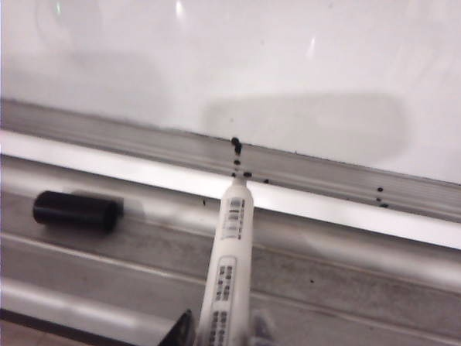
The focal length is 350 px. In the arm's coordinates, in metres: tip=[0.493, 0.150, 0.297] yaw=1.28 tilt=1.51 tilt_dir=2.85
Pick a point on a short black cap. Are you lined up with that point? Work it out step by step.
Short black cap: at (76, 211)
Where the gripper would land if lowered vertically: (220, 334)
Error right in the image ≈ -0.070 m
Error up in the image ≈ 0.063 m
Image right, in the arm's axes = (cos(yaw), sin(yaw)) = (cos(1.28), sin(1.28)) = (0.287, 0.958)
Image up, in the arm's axes = (-sin(yaw), cos(yaw)) = (-0.958, 0.287)
Move = error right × image right + error up × image up = -0.070 × (0.287, 0.958) + 0.063 × (-0.958, 0.287) = (-0.080, -0.049) m
Target = tip + move = (0.493, 0.150) + (-0.080, -0.049) = (0.413, 0.101) m
Length of the move = √((-0.080)² + (-0.049)²) = 0.094 m
Lined up (within 0.02 m)? 0.094 ≥ 0.02, so no
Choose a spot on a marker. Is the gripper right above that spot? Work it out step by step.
Marker: at (230, 264)
Where the gripper would land if lowered vertically: (220, 334)
Error right in the image ≈ 0.001 m
Error up in the image ≈ 0.027 m
Image right, in the arm's axes = (cos(yaw), sin(yaw)) = (cos(1.28), sin(1.28)) = (0.287, 0.958)
Image up, in the arm's axes = (-sin(yaw), cos(yaw)) = (-0.958, 0.287)
Move = error right × image right + error up × image up = 0.001 × (0.287, 0.958) + 0.027 × (-0.958, 0.287) = (-0.026, 0.009) m
Target = tip + move = (0.493, 0.150) + (-0.026, 0.009) = (0.467, 0.159) m
Length of the move = √((-0.026)² + 0.009²) = 0.028 m
Lined up (within 0.02 m)? 0.028 ≥ 0.02, so no
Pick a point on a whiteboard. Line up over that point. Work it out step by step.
Whiteboard: at (309, 63)
Where the gripper would land if lowered vertically: (220, 334)
Error right in the image ≈ 0.028 m
Error up in the image ≈ 0.070 m
Image right, in the arm's axes = (cos(yaw), sin(yaw)) = (cos(1.28), sin(1.28)) = (0.287, 0.958)
Image up, in the arm's axes = (-sin(yaw), cos(yaw)) = (-0.958, 0.287)
Move = error right × image right + error up × image up = 0.028 × (0.287, 0.958) + 0.070 × (-0.958, 0.287) = (-0.059, 0.047) m
Target = tip + move = (0.493, 0.150) + (-0.059, 0.047) = (0.434, 0.197) m
Length of the move = √((-0.059)² + 0.047²) = 0.075 m
Already lined up (within 0.02 m)? 0.075 ≥ 0.02, so no
